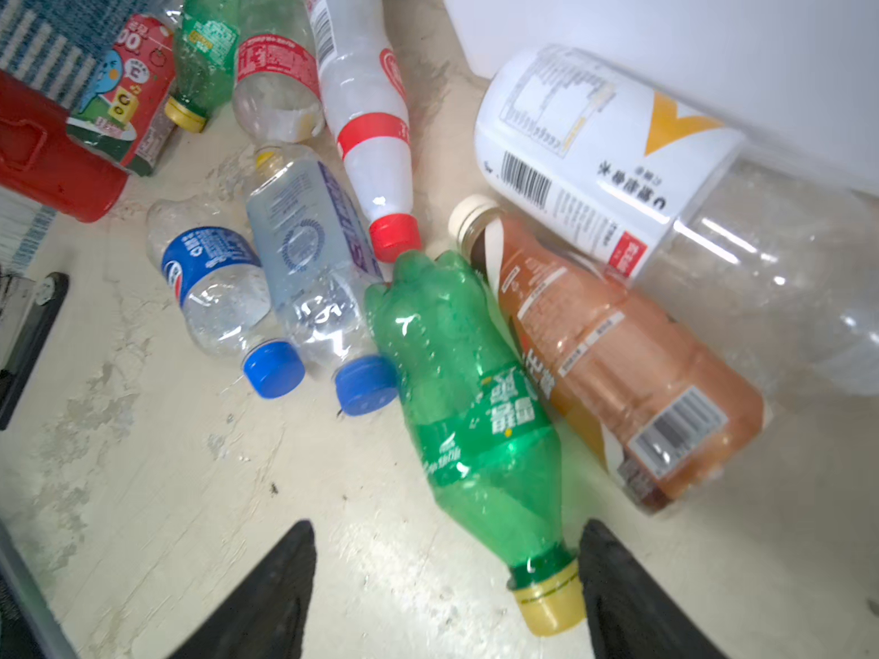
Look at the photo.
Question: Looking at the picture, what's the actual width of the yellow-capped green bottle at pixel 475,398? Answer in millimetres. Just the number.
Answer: 56

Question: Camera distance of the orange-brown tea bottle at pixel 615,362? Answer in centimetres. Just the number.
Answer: 13.6

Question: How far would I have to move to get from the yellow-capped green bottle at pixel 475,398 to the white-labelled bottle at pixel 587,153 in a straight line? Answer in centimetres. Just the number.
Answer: 10.2

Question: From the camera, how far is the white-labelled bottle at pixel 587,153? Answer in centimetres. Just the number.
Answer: 15.2

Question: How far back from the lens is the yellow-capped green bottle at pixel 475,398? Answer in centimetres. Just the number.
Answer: 15.3

